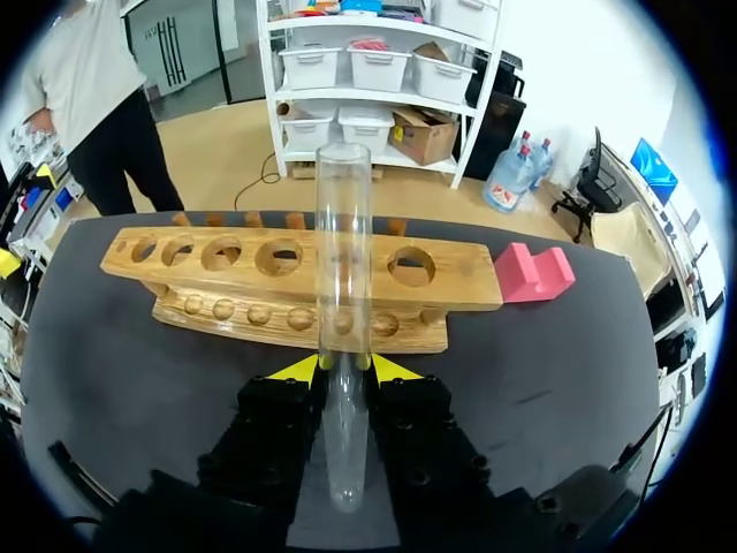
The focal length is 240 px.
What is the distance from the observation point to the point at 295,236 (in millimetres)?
111

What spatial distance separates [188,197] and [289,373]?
1.807m

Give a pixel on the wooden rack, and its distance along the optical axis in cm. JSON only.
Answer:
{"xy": [288, 277], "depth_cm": 9.8}

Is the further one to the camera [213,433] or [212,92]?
[212,92]

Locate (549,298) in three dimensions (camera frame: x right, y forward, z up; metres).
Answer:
(0.209, 0.195, -0.032)

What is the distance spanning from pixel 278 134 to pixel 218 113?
1.999 metres

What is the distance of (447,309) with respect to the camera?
0.331 ft

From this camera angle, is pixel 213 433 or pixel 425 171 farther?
pixel 425 171

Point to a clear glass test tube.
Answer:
(343, 277)

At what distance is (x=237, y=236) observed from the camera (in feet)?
0.364

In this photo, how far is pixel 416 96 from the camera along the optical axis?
972mm

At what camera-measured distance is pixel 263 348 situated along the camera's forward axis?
163 millimetres

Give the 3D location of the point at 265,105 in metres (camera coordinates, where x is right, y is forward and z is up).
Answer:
(-1.030, 2.258, 1.919)

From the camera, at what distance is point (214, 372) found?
148 mm

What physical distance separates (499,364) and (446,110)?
4.263ft

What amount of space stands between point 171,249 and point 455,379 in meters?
0.206

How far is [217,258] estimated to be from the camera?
109 millimetres

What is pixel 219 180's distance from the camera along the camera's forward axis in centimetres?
146.7

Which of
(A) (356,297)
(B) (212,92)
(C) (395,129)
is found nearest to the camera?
(A) (356,297)

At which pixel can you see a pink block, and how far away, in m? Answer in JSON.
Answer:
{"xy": [533, 271], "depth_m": 0.166}
